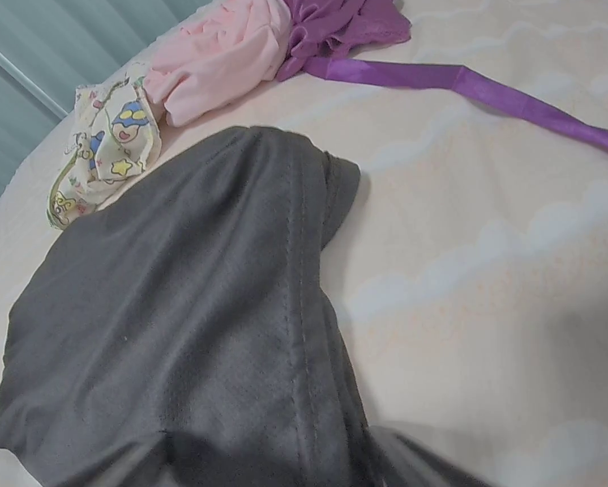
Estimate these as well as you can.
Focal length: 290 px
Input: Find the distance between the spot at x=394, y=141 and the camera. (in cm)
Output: About 16.5 cm
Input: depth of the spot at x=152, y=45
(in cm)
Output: About 88.4 cm
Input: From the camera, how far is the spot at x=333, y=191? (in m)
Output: About 0.157 m
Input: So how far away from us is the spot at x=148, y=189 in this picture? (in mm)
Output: About 224 mm
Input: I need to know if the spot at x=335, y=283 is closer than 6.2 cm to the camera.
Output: Nope
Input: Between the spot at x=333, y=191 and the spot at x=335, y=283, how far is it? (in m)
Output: About 0.052 m
